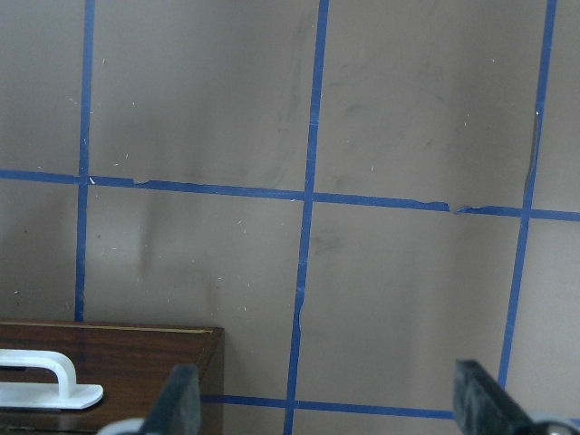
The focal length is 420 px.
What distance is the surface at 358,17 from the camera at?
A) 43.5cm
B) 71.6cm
A)
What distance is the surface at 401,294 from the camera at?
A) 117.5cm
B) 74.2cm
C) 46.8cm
C)
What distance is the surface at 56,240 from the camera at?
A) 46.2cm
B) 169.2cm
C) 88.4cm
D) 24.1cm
A)
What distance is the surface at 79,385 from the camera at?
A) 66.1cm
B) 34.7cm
B)
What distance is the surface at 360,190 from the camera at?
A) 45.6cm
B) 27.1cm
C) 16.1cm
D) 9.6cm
A)
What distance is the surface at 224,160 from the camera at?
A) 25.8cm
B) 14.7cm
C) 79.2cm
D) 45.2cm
D)
